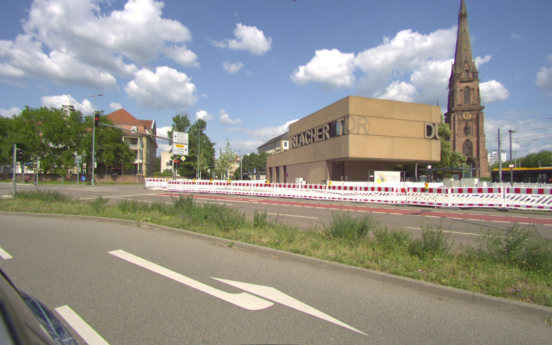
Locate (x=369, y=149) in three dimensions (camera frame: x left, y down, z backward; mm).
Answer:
(-7609, -1695, -22375)

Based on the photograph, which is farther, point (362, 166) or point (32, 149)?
point (32, 149)

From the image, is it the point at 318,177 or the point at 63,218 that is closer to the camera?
the point at 63,218

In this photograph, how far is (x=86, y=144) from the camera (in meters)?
70.7

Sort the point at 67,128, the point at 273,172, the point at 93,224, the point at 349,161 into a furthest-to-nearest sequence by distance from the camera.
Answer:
the point at 67,128
the point at 273,172
the point at 349,161
the point at 93,224

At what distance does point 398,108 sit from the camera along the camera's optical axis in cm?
2335

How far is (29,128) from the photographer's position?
70.1 meters

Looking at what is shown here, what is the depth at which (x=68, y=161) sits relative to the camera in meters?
72.0

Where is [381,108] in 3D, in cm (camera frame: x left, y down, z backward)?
(-875, -488, -2295)

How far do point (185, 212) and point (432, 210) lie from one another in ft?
36.1

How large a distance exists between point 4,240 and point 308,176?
79.6 feet

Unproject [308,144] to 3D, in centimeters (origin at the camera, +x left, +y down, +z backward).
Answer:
(-370, -263, -2915)

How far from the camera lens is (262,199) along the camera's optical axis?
61.3ft

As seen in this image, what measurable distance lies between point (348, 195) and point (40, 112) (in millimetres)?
83853

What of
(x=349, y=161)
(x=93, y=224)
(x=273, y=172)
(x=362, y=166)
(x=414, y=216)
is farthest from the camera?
(x=273, y=172)

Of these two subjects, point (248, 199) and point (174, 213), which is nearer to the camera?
point (174, 213)

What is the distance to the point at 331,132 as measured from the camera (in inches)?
1034

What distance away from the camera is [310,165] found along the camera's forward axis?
2843cm

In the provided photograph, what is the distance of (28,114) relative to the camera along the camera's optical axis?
69.6 m

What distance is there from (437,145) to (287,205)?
1673cm

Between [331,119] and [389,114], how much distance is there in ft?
15.0

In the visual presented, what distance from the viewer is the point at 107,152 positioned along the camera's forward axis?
74844 mm

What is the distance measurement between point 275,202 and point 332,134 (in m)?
11.8
